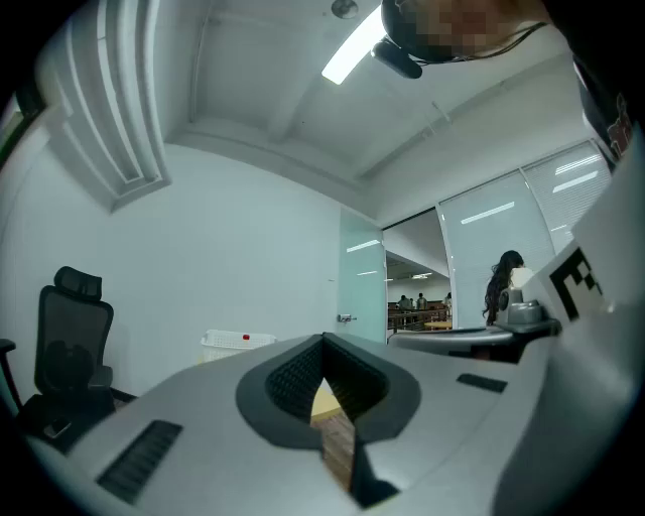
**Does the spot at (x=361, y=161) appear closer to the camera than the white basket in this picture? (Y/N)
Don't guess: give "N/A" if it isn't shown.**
N

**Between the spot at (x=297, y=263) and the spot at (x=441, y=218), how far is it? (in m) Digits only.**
1.83

